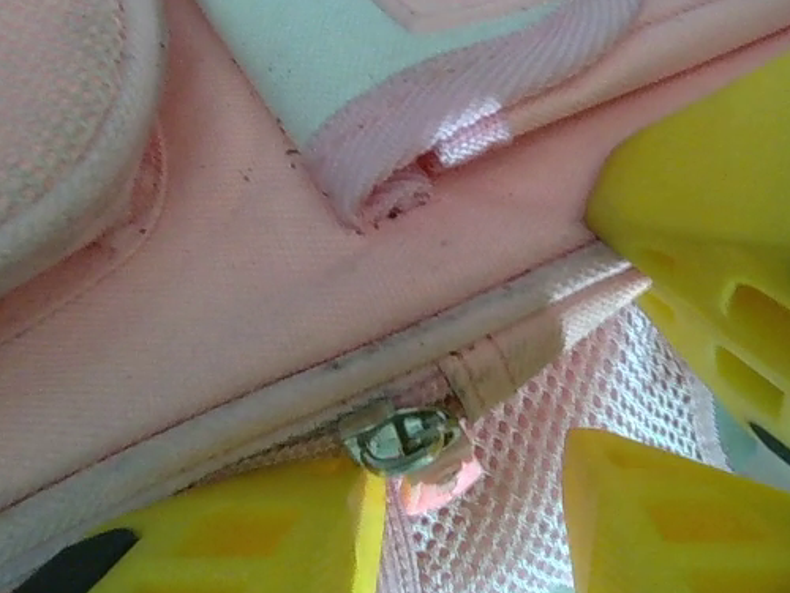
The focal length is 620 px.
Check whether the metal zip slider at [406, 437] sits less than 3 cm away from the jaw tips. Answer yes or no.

Yes

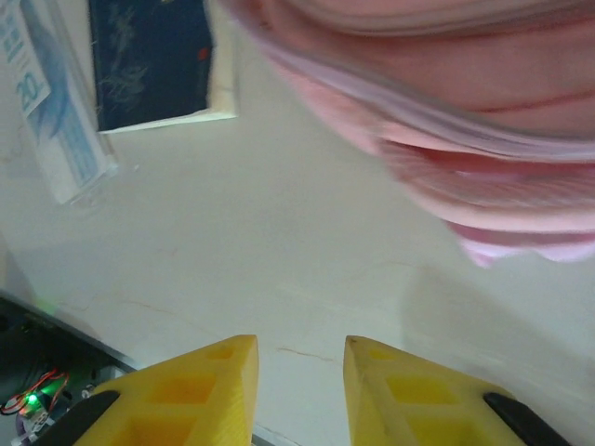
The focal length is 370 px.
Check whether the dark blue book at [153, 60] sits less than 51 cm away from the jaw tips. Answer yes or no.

Yes

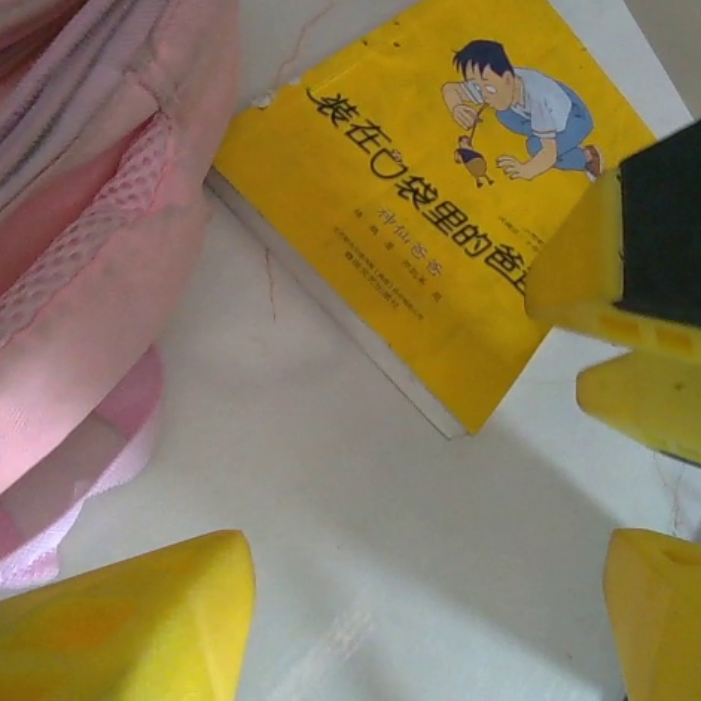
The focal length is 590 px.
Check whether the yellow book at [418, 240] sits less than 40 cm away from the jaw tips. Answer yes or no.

Yes

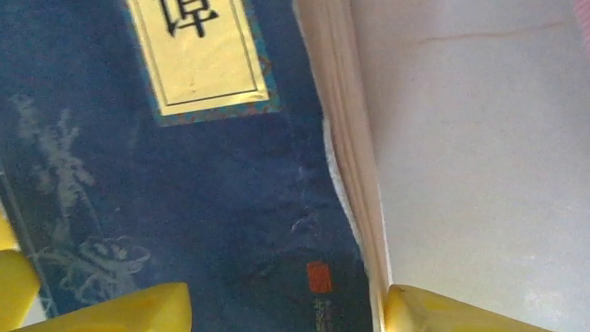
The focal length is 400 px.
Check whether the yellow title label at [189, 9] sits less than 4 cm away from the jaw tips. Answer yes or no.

No

